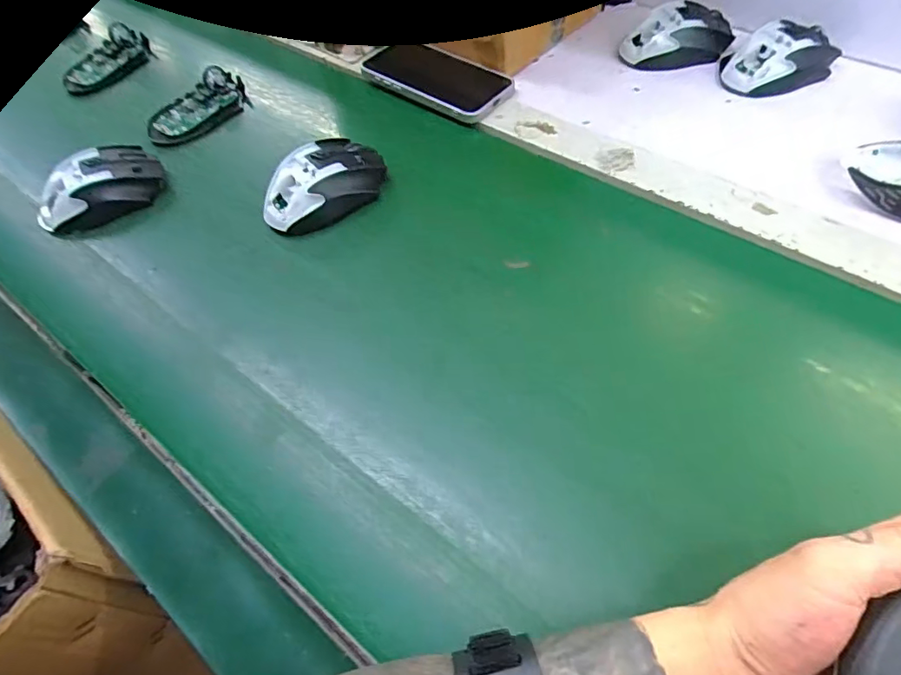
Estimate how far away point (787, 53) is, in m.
0.497
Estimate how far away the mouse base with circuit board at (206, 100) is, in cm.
54.7
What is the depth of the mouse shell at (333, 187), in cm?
45.8
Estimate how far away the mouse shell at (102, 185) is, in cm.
47.4
